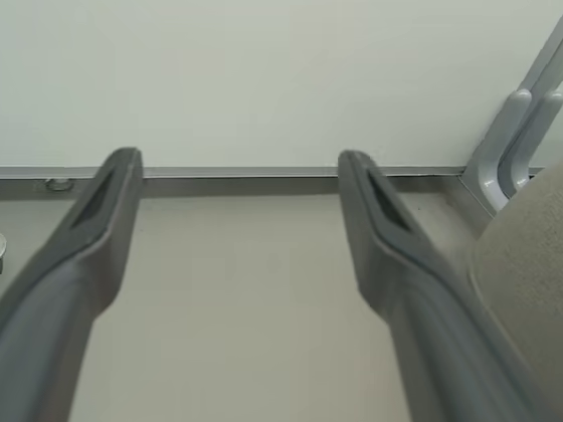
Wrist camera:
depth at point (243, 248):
0.71 metres
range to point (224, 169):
0.71 metres
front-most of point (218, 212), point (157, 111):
point (157, 111)
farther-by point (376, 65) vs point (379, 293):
0.56 metres
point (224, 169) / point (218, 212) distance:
0.08 metres
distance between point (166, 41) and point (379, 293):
0.51 metres
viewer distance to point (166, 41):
0.53 metres
